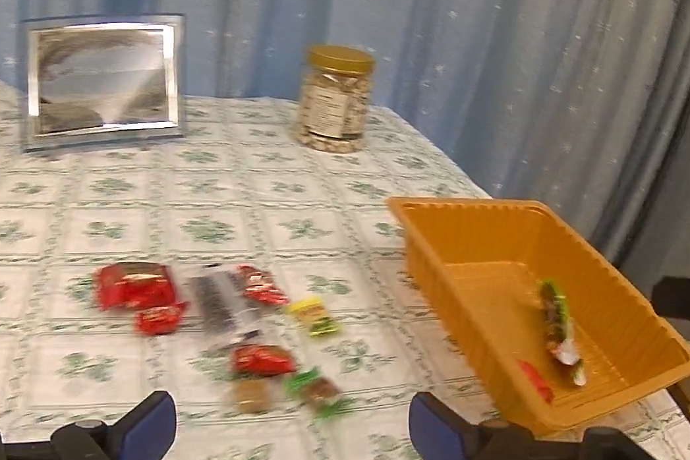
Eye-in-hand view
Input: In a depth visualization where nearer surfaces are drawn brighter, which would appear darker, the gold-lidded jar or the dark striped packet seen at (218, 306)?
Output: the gold-lidded jar
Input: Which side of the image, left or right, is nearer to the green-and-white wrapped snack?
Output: right
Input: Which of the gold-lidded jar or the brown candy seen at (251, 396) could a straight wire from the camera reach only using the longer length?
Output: the gold-lidded jar
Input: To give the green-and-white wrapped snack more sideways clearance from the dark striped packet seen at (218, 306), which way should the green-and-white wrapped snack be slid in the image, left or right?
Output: right
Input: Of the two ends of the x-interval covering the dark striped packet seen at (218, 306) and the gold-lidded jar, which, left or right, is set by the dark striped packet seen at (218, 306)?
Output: left
